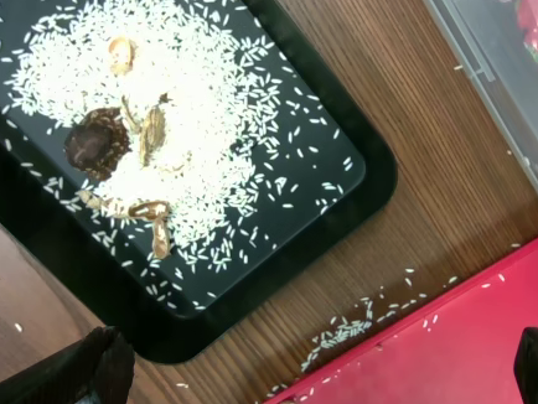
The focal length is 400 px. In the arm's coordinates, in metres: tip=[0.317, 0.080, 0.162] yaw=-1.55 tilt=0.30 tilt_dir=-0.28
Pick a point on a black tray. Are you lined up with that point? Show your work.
Black tray: at (170, 333)
Where the gripper would land: (297, 213)
Error right in the image ≈ -0.083 m
Error up in the image ≈ -0.076 m
Image right, in the arm's axes = (cos(yaw), sin(yaw)) = (cos(-1.55), sin(-1.55)) = (0.021, -1.000)
Image up, in the arm's axes = (-sin(yaw), cos(yaw)) = (1.000, 0.021)
Move = error right · image right + error up · image up = -0.083 · (0.021, -1.000) + (-0.076) · (1.000, 0.021) = (-0.078, 0.081) m
New position = tip + move = (0.317, 0.080) + (-0.078, 0.081) = (0.239, 0.161) m
Distance to move = √((-0.078)² + 0.081²) = 0.112 m
Lined up (within 0.02 m)? 0.112 ≥ 0.02, so no
